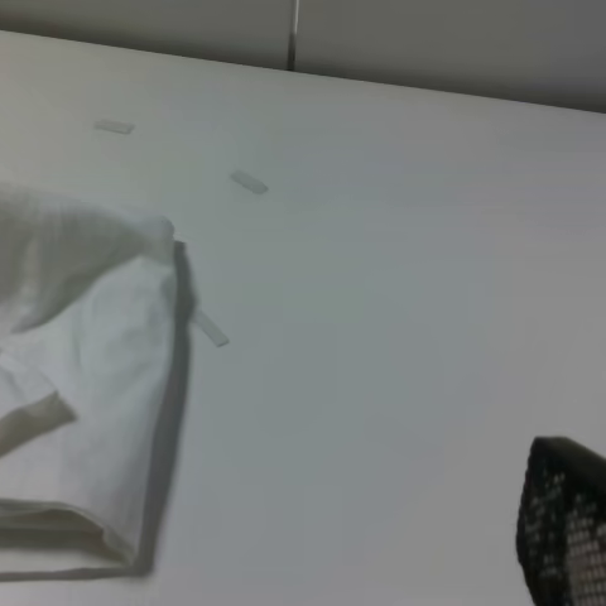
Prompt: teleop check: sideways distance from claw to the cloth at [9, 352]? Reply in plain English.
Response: The side-to-side move that centers the gripper on the cloth at [9, 352] is 4.4 inches to the left.

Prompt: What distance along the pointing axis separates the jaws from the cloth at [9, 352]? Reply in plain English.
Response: Counting only the direction the gripper points, the cloth at [9, 352] is ahead of the jaw tips by 11.5 inches.

